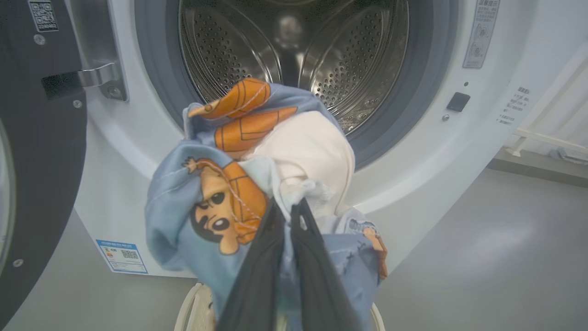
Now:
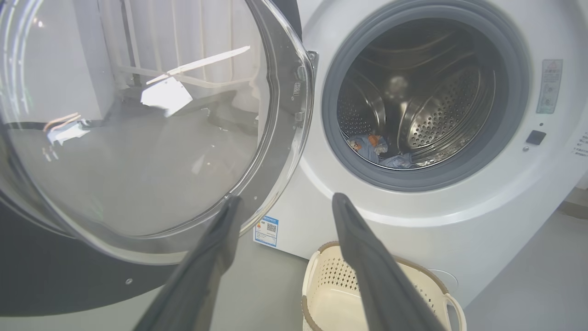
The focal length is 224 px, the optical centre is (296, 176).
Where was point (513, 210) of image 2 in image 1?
[427, 192]
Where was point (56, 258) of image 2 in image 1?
out of view
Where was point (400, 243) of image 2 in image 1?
hidden
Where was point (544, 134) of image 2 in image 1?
[467, 97]
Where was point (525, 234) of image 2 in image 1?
[436, 213]
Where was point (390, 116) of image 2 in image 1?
[285, 73]
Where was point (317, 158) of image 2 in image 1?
[164, 151]
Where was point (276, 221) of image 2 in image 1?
[133, 246]
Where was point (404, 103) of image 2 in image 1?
[300, 54]
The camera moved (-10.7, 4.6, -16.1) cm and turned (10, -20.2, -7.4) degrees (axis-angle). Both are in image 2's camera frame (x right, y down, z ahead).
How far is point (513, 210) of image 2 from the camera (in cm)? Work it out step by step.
Same point in image 1: (427, 192)
Lens distortion: too large to triangulate
Estimated depth: about 40.7 cm
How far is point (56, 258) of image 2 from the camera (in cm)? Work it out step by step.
Same point in image 1: out of view, so can't triangulate
Estimated depth: about 17.7 cm
